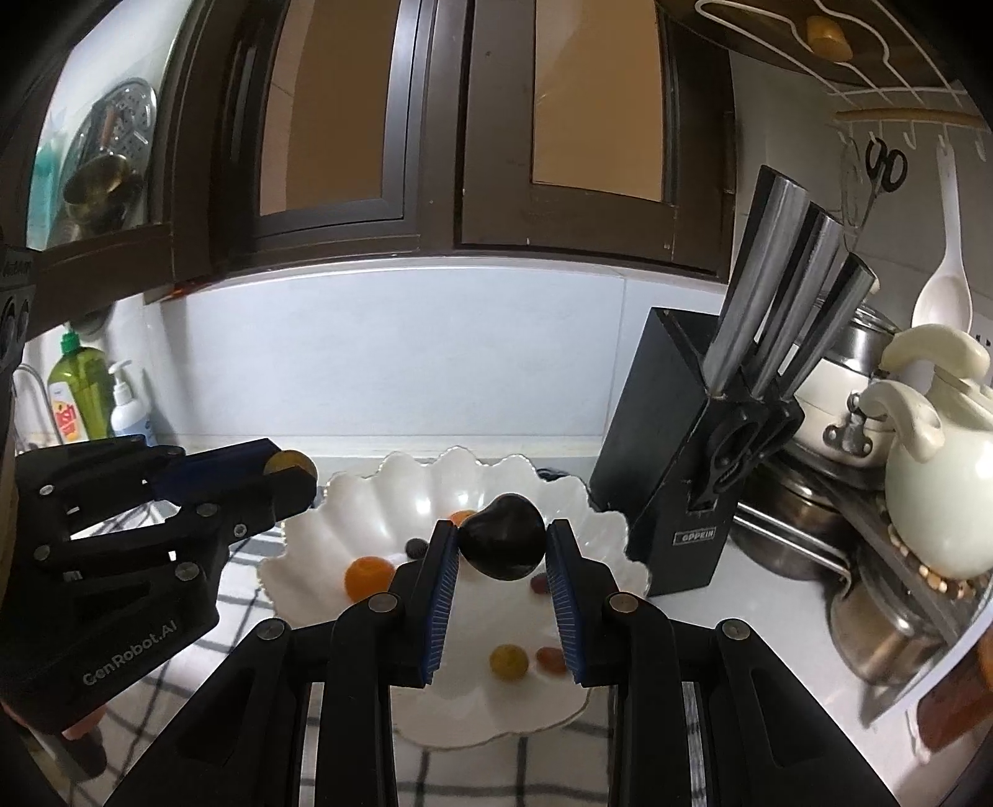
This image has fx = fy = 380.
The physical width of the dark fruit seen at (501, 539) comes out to 28mm.
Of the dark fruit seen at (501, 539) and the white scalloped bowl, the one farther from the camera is the white scalloped bowl.
